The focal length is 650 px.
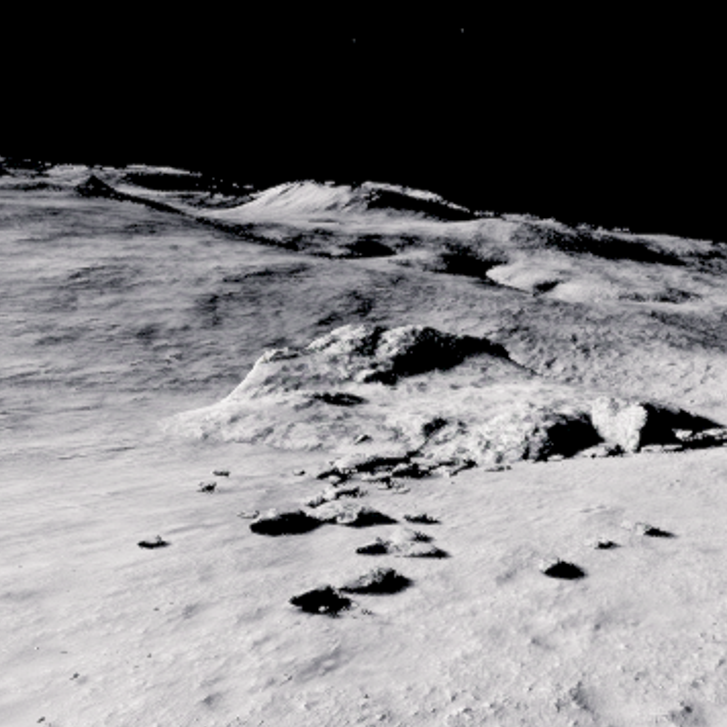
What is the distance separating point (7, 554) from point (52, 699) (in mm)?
6775

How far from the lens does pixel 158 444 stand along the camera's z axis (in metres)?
28.0

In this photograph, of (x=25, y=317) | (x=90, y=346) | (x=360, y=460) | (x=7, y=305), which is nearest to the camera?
(x=360, y=460)

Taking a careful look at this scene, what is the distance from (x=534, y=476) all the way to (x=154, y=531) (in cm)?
1120

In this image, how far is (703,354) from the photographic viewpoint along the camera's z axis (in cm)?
6634

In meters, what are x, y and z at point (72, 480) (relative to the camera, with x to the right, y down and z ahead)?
(-8.82, 3.51, 21.08)

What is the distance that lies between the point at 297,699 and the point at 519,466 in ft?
54.6

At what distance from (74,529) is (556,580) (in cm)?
1073

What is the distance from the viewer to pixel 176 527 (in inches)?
611

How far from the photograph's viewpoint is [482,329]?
241 feet

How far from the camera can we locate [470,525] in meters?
14.5

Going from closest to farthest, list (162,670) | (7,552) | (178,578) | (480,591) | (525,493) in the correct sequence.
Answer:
1. (162,670)
2. (480,591)
3. (178,578)
4. (7,552)
5. (525,493)

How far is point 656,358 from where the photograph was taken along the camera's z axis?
2480 inches

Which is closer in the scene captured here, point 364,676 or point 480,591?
point 364,676

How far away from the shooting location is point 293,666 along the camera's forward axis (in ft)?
28.1

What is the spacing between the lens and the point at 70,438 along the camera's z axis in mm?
28411

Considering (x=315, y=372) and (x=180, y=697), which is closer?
(x=180, y=697)

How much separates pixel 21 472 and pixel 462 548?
51.8 ft

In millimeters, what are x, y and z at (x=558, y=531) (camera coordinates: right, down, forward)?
(4066, 3442, 13606)

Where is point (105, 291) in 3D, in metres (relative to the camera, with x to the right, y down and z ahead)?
(-29.44, -8.57, 76.92)

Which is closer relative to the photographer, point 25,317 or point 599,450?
point 599,450

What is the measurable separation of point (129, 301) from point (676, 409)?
58.2m

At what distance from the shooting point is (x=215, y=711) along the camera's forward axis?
301 inches
